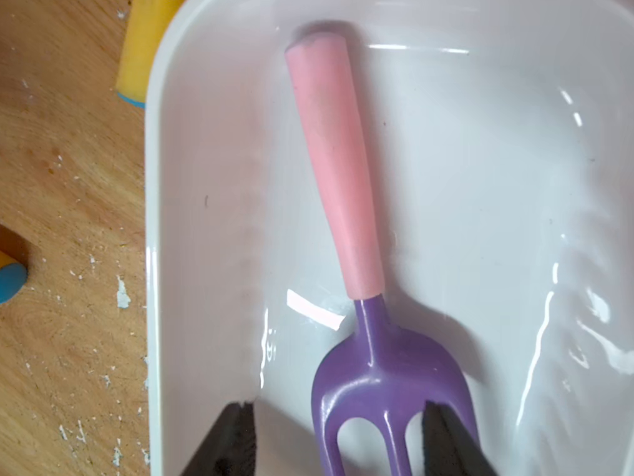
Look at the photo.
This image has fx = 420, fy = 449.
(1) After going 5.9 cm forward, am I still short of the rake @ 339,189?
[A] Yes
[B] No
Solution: A
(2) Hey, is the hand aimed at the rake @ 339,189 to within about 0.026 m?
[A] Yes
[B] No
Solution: A
